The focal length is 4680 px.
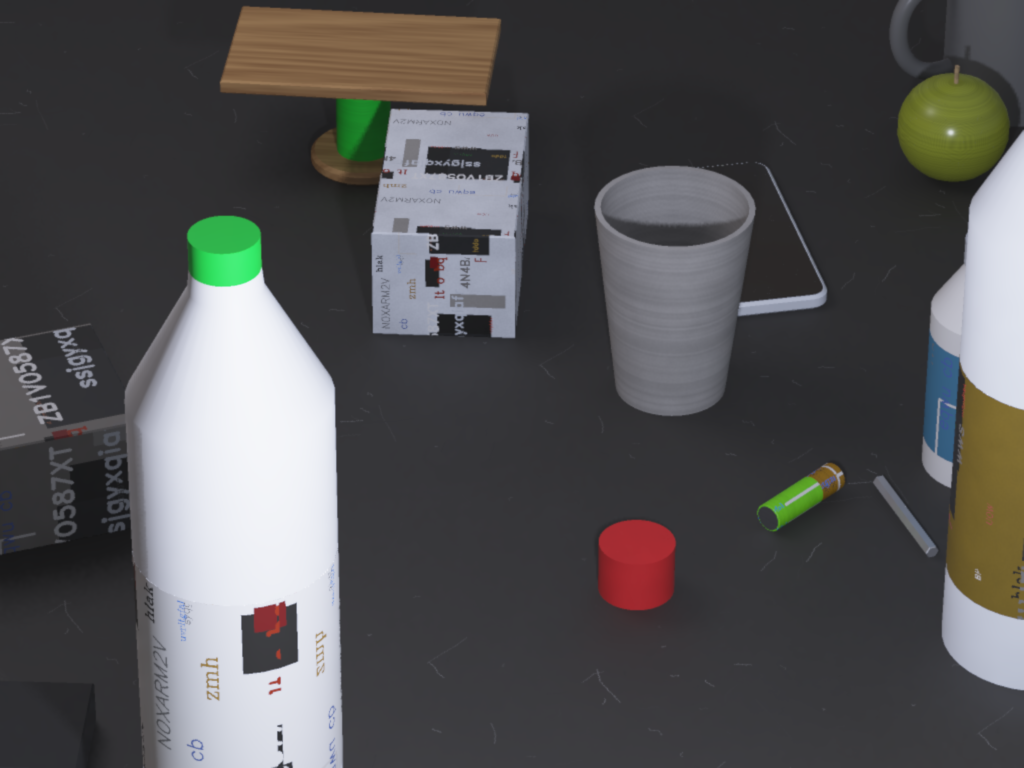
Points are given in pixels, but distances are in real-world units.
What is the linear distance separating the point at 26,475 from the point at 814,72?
0.618m

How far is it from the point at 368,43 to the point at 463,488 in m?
0.333

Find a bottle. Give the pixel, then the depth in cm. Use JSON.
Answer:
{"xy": [234, 524], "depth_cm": 194.3}

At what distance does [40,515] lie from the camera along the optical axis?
2.256 m

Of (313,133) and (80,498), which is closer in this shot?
(80,498)

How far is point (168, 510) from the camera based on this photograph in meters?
1.948

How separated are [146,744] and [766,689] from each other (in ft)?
1.010

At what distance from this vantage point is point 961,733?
7.041 ft

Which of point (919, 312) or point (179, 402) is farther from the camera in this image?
point (919, 312)

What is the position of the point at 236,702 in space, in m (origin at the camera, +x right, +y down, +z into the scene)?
(-0.117, 0.136, 1.994)

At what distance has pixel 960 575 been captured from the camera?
7.107ft

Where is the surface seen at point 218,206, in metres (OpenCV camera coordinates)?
(-0.159, -0.096, 2.530)

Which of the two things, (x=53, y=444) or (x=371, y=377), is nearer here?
(x=53, y=444)

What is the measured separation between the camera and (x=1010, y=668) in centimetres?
216.9

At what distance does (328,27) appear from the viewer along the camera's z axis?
2552mm

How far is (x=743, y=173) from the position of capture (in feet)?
8.348

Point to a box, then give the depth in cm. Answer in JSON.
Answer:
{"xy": [450, 224], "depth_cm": 239.7}

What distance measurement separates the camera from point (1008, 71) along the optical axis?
8.479 feet

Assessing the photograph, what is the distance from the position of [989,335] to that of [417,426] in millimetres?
378
